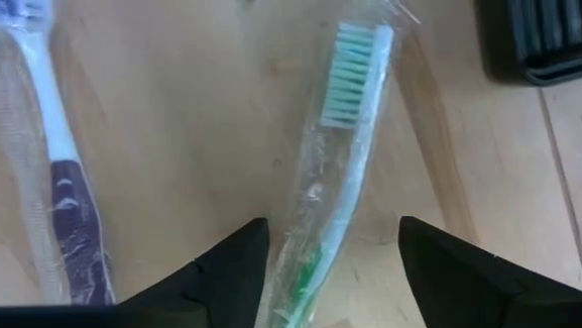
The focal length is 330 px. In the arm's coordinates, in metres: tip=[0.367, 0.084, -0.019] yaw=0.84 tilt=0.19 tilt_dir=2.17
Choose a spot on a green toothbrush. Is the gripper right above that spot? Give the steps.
Green toothbrush: pixel (350, 186)
Spot straight below the gripper: (339, 234)
Offset right in the image: about 0.002 m
Offset up in the image: about 0.018 m
Image right, in the arm's axes = (cos(yaw), sin(yaw)) = (cos(0.84), sin(0.84)) = (0.667, 0.745)
Image up, in the arm's axes = (-sin(yaw), cos(yaw)) = (-0.745, 0.667)
Move = offset right * image right + offset up * image up = 0.002 * (0.667, 0.745) + 0.018 * (-0.745, 0.667) = (-0.012, 0.013) m
New position = tip + move = (0.367, 0.084) + (-0.012, 0.013) = (0.355, 0.097) m
Distance to move = sqrt((-0.012)^2 + 0.013^2) = 0.018 m
Lined up (within 0.02 m)? 0.018 < 0.02, so yes
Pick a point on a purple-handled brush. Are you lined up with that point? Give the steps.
Purple-handled brush: pixel (69, 202)
Spot straight below the gripper: (339, 234)
Offset right in the image: about -0.085 m
Offset up in the image: about 0.012 m
Image right, in the arm's axes = (cos(yaw), sin(yaw)) = (cos(0.84), sin(0.84)) = (0.667, 0.745)
Image up, in the arm's axes = (-sin(yaw), cos(yaw)) = (-0.745, 0.667)
Move = offset right * image right + offset up * image up = -0.085 * (0.667, 0.745) + 0.012 * (-0.745, 0.667) = (-0.066, -0.055) m
New position = tip + move = (0.367, 0.084) + (-0.066, -0.055) = (0.301, 0.029) m
Distance to move = sqrt((-0.066)^2 + (-0.055)^2) = 0.086 m
Lined up (within 0.02 m)? 0.086 >= 0.02, so no
